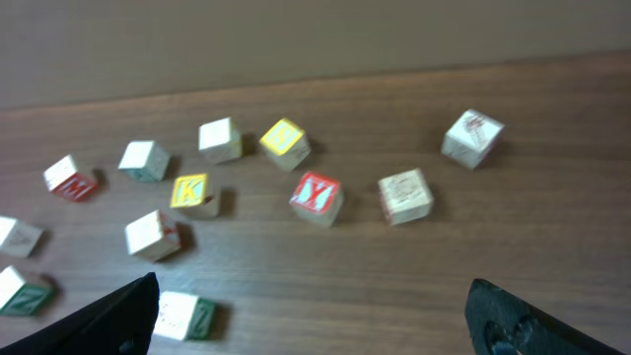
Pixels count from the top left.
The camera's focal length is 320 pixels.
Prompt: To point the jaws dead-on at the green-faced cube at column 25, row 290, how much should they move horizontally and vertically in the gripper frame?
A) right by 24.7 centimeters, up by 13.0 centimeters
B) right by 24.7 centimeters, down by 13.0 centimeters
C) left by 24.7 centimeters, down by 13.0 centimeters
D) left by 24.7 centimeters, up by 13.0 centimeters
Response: C)

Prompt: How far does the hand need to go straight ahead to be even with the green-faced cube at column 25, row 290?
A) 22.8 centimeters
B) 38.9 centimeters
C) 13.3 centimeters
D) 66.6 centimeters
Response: C)

